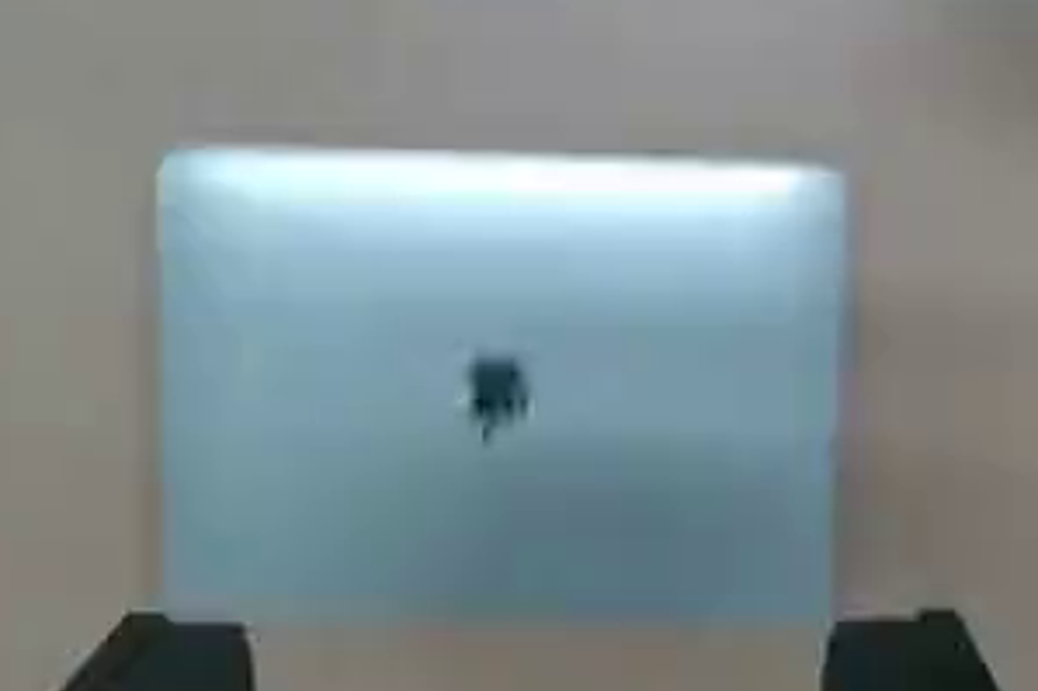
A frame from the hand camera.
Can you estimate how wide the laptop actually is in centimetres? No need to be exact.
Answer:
It's about 22 centimeters across.
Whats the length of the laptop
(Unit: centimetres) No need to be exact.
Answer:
Somewhere around 31 centimeters.
